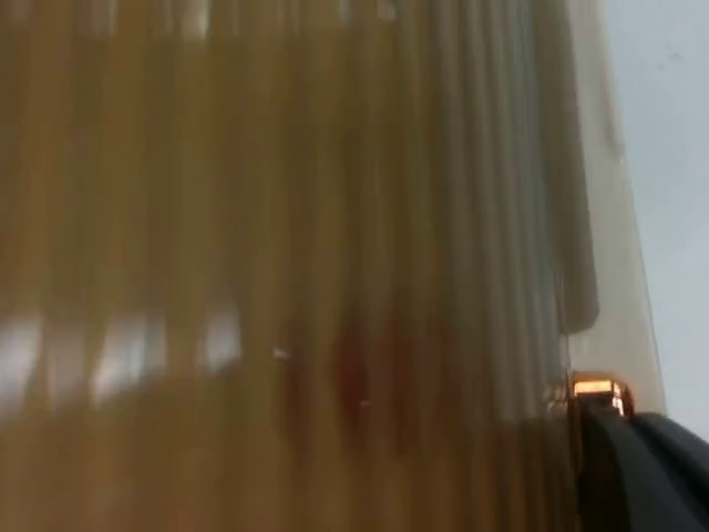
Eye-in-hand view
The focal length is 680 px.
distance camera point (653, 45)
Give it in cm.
28.6 centimeters

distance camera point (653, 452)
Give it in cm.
10.1 centimeters

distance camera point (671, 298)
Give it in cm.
27.1 centimeters

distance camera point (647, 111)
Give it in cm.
28.4 centimeters

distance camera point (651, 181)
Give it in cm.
27.9 centimeters

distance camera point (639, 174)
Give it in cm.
28.1 centimeters

